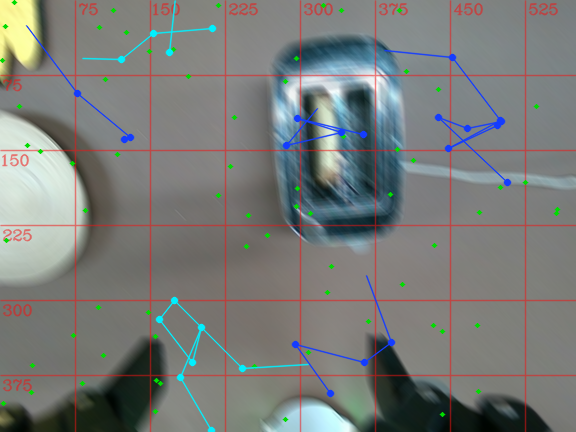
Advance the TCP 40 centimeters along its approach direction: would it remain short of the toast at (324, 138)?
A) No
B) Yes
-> A
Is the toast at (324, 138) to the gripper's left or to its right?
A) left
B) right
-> B
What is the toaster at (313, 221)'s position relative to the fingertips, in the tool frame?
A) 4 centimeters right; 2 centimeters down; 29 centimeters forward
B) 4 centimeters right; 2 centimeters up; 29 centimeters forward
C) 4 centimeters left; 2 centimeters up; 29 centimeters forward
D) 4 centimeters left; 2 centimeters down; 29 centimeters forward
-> B
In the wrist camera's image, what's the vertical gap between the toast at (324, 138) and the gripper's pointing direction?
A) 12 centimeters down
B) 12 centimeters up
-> B
